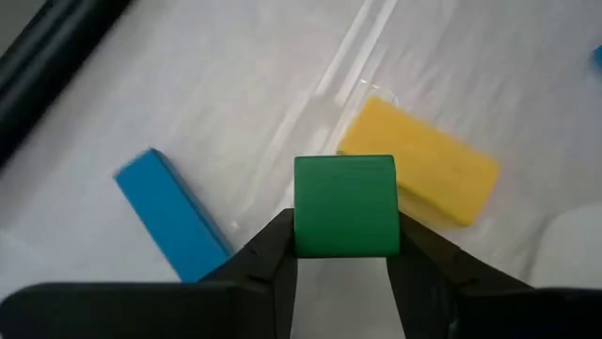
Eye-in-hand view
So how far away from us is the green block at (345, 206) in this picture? The range from the camera to the green block at (345, 206) is 3.3 inches.
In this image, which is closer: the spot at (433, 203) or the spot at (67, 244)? Measured from the camera, the closer of the spot at (433, 203) and the spot at (67, 244) is the spot at (433, 203).
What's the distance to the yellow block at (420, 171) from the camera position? Along the camera's viewing axis, the yellow block at (420, 171) is 4.7 inches out.
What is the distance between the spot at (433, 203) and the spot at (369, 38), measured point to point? The spot at (369, 38) lies at a distance from the spot at (433, 203) of about 4.1 inches.
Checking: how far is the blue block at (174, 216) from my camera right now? The blue block at (174, 216) sits 5.4 inches from the camera.
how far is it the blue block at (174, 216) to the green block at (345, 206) The segment joining the blue block at (174, 216) and the green block at (345, 206) has a length of 3.5 inches.
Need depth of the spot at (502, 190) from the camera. The camera sees the spot at (502, 190) at a depth of 5.7 inches.
